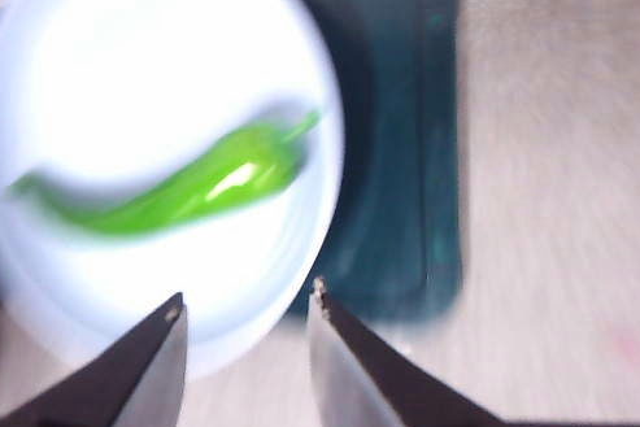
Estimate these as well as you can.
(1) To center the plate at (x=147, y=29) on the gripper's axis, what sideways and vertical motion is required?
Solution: 0.048 meters to the left / 0.045 meters up.
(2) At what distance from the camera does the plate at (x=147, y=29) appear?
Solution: 0.270 meters.
